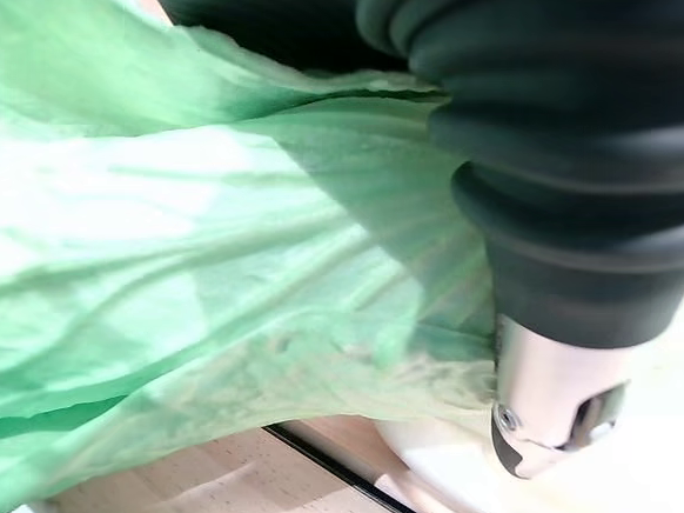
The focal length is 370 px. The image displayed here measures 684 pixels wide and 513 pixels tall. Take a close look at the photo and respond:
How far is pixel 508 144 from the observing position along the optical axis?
58 mm

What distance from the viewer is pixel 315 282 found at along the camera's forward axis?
0.08m

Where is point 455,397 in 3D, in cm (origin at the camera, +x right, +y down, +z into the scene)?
(3.1, 3.8, 9.6)

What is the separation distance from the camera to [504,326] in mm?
79

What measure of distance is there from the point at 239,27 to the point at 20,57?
73 millimetres

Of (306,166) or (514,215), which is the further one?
(306,166)

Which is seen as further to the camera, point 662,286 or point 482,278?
point 482,278

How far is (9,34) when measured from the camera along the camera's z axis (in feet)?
0.36

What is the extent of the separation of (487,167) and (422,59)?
0.02 meters

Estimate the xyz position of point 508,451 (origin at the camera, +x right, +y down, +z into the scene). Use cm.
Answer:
(4.5, 5.2, 9.4)

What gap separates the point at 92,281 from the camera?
3.43 inches

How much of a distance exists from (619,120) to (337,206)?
0.168 feet

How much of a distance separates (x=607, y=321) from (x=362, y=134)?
0.201 ft

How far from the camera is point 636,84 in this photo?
4.6 cm

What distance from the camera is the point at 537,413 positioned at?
8.1cm

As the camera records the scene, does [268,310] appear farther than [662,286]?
Yes

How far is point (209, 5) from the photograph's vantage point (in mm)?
86

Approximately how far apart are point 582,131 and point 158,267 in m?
0.09

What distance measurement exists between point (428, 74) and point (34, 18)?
107 mm

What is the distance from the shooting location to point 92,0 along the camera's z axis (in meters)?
0.09

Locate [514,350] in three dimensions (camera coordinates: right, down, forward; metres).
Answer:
(0.038, 0.021, 0.079)
